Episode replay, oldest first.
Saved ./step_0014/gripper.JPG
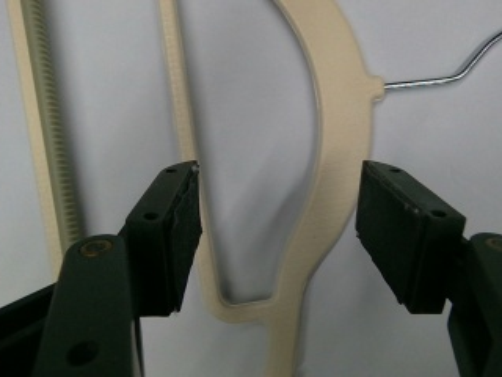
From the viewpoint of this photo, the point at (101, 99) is 13.1 centimeters away.
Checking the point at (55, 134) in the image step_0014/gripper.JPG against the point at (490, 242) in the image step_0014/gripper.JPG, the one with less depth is the point at (490, 242) in the image step_0014/gripper.JPG.
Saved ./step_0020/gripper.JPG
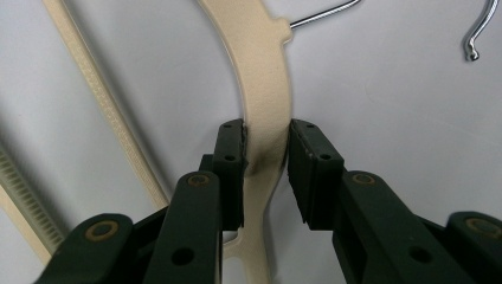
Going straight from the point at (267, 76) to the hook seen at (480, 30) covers 8.2 centimeters.
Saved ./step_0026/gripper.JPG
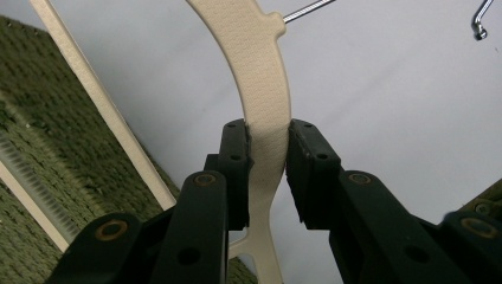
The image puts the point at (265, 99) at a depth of 9.7 centimeters.
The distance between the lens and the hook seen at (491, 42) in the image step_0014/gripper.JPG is 11.8 centimeters.
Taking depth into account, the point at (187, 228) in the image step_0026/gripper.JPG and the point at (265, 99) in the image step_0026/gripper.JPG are 5.8 centimeters apart.
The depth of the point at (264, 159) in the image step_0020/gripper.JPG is 9.5 centimeters.
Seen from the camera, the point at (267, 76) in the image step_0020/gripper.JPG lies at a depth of 8.5 centimeters.
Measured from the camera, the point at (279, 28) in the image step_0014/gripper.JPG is 12.5 centimeters away.
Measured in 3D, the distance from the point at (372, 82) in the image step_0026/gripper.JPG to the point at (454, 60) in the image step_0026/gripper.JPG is 8.8 centimeters.
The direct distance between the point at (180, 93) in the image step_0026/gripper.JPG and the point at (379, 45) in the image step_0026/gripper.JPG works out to 20.9 centimeters.
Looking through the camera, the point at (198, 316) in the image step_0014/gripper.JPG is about 13.1 centimeters away.
